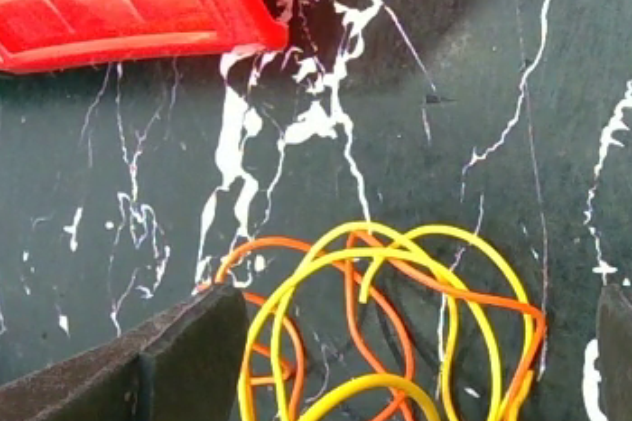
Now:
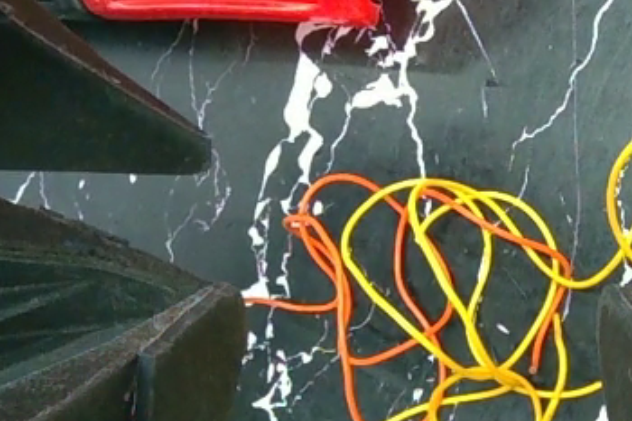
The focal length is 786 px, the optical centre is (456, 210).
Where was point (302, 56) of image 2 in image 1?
[229, 91]
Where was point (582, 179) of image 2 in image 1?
[545, 205]
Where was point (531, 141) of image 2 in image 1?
[483, 164]
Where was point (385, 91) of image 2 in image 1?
[318, 121]
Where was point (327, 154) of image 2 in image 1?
[264, 201]
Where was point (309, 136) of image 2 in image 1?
[244, 181]
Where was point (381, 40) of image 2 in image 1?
[309, 63]
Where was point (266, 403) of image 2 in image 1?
out of view
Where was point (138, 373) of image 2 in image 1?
on the gripper
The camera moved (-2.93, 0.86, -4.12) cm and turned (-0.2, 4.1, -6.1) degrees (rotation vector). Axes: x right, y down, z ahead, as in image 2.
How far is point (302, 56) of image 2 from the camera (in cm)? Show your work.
Match in image 1: (229, 91)
Lens distortion: small
With the camera's turn undone = (229, 91) rotated by (0.2, -4.1, 6.1) degrees = (181, 58)
Disparity in x = 181 - 302 = -121 px
Pixels from centre = 181 - 456 = -275 px
Depth = (focal length × move right - pixels from centre × move ahead) / disparity = (786 × (-2.93) - (-275) × (-4.12)) / (-121) = (-2302.98 - 1133) / (-121) = -3435.98 / (-121) = 28.4 cm
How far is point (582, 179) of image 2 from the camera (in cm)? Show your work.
Match in image 1: (545, 205)
Lens distortion: small
With the camera's turn undone = (545, 205) rotated by (0.2, -4.1, 6.1) degrees = (489, 209)
Disparity in x = 489 - 582 = -93 px
Pixels from centre = 489 - 456 = 33 px
Depth = (focal length × move right - pixels from centre × move ahead) / disparity = (786 × (-2.93) - 33 × (-4.12)) / (-93) = (-2302.98 - (-135.96)) / (-93) = -2167.02 / (-93) = 23.3 cm
